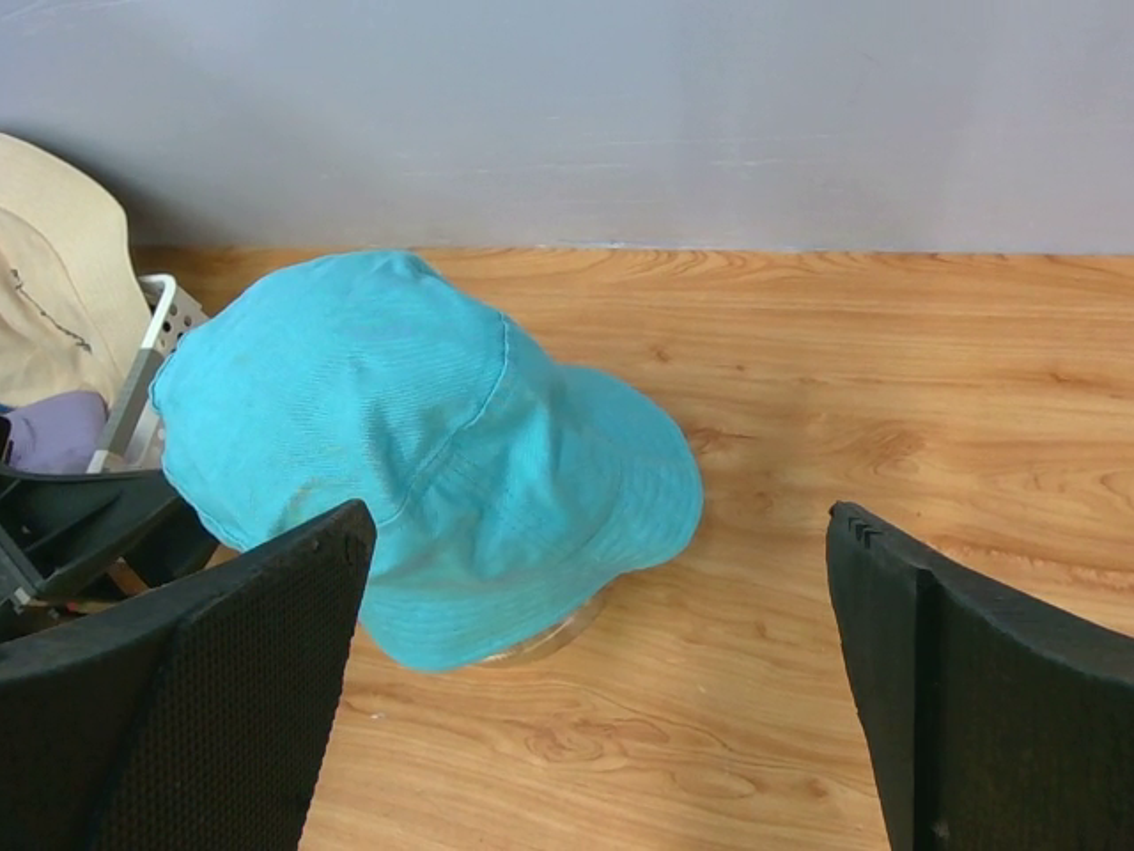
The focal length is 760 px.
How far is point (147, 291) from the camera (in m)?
0.576
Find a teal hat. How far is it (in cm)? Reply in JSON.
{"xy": [358, 389], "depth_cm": 27.5}
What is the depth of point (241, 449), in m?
0.281
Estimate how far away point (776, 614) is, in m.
0.425
